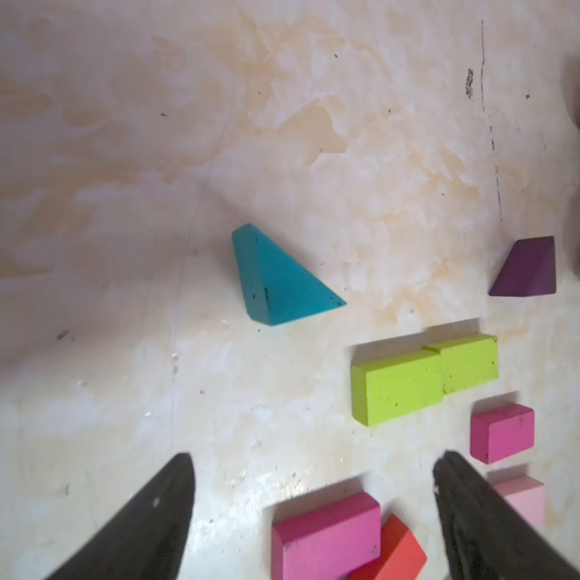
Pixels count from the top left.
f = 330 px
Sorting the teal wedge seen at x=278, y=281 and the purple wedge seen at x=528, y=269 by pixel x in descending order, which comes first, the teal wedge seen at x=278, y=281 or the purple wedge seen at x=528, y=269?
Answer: the purple wedge
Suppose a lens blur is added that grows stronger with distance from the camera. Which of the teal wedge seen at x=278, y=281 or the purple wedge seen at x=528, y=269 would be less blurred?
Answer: the teal wedge
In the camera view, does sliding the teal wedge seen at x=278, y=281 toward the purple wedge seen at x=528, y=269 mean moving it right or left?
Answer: right
